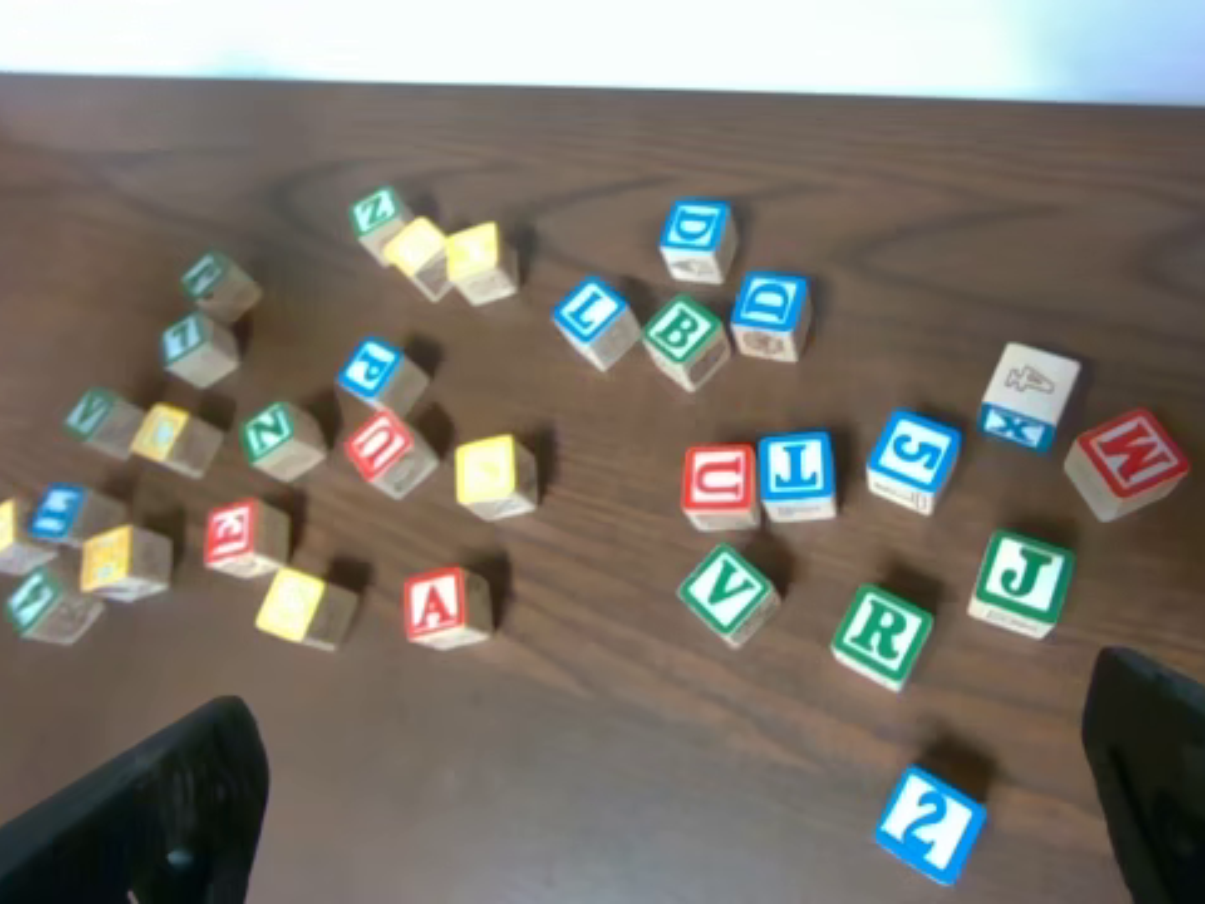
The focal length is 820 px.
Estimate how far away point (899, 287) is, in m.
0.40
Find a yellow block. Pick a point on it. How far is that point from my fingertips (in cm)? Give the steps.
Where the fingertips would meet: at (645, 746), depth ≈ 9.5 cm
Yellow block: at (294, 593), depth ≈ 39.7 cm
Ahead = object depth - fingertip depth = 39.7 - 9.5 = 30.2 cm
Right of the fingertips ≈ -17.2 cm
Down from the fingertips ≈ 3.7 cm
Distance = √(ahead² + right² + down²) = √(30.2² + (-17.2)² + 3.7²) = 35.0 cm
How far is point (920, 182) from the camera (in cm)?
42.3
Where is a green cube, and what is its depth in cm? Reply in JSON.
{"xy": [1020, 591], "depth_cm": 30.6}
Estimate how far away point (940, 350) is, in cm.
38.4
